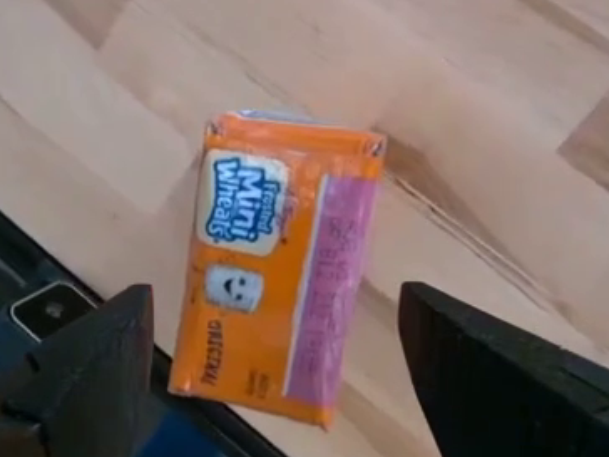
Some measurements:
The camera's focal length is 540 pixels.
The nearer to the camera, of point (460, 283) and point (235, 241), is point (235, 241).
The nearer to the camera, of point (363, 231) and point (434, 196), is point (363, 231).
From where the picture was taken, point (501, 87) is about 23 cm away.
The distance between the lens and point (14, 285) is 25 cm.
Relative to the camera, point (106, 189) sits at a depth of 26 cm.
